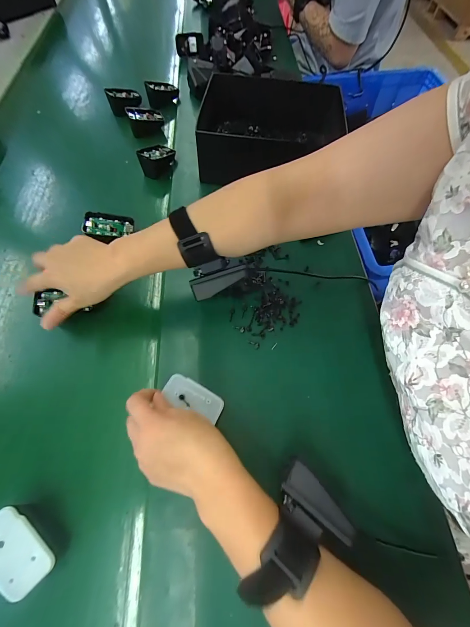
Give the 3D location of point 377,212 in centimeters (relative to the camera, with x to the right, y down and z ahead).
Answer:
(12.8, -9.1, 24.4)

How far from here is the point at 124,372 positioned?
555 millimetres

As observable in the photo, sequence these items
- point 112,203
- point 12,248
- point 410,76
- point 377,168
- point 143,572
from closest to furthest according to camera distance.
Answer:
point 377,168, point 143,572, point 410,76, point 12,248, point 112,203

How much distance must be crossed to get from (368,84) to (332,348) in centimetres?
73.5

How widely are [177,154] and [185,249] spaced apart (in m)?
0.333

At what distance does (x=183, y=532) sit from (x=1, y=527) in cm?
15.9

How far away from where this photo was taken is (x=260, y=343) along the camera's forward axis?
0.353 m

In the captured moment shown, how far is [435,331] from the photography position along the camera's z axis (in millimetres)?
210

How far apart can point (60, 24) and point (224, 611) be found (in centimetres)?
134.9

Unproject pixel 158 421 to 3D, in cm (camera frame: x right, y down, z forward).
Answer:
(-6.9, 9.7, 24.3)

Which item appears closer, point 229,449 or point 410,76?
point 229,449

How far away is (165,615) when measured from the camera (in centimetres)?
23.4

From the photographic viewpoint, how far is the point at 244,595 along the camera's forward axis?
0.646 ft

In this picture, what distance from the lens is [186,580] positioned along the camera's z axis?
0.806 ft

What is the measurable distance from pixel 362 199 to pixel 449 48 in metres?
2.467

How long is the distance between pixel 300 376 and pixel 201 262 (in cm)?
18.5

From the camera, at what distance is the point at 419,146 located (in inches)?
7.88

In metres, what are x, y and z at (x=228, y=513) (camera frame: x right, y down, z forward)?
(-0.005, 0.152, 0.206)

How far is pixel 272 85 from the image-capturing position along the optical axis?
48.0 centimetres

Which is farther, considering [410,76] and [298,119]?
[410,76]

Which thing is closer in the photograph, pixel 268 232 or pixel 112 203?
pixel 268 232

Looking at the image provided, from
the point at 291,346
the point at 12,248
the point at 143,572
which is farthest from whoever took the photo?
the point at 12,248

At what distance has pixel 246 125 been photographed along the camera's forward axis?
510 millimetres
